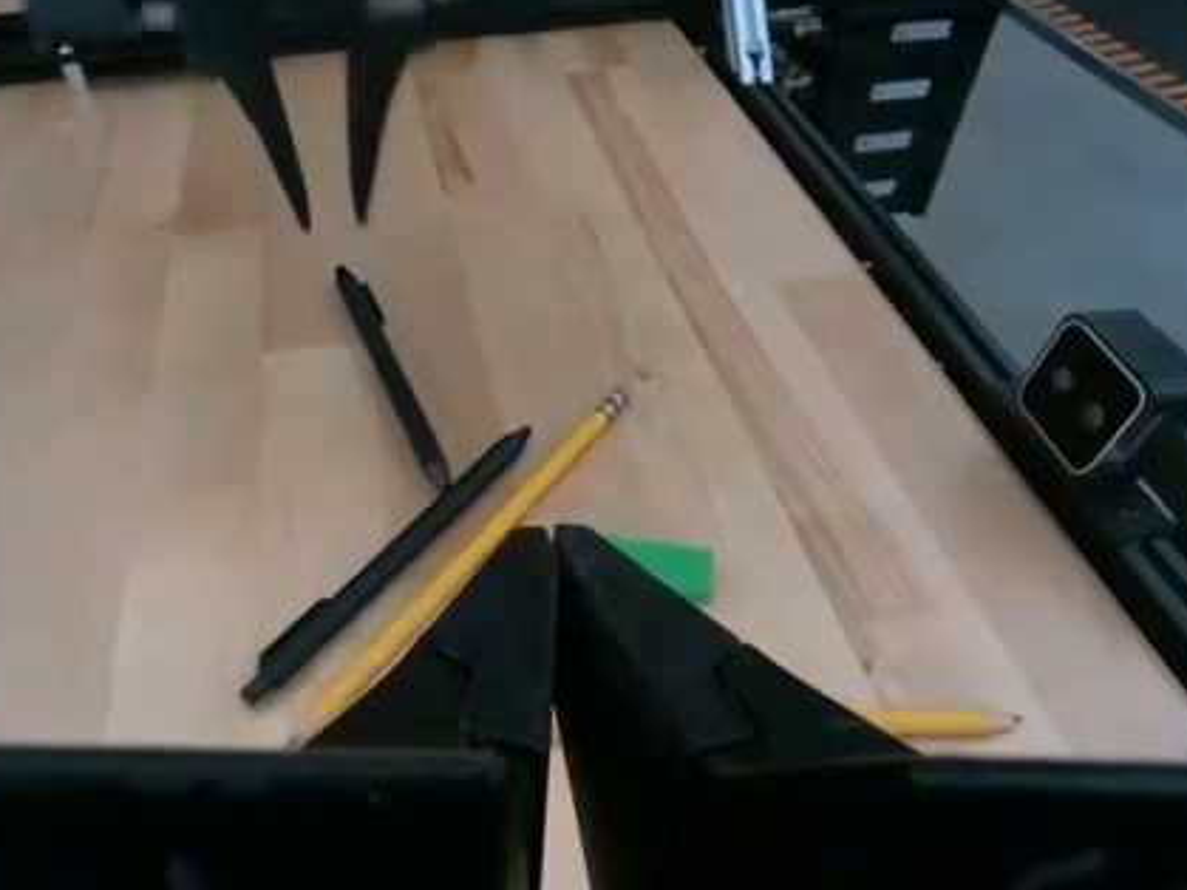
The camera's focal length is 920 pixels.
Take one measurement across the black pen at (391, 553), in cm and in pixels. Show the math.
Actual size ~ 14.0 cm
Opposite edges: (244, 698), (520, 429)
Apparent size = sqrt((520 - 244)**2 + (698 - 429)**2) = 385 px
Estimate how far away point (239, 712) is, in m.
0.284
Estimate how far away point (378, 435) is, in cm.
36.6
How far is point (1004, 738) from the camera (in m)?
0.269
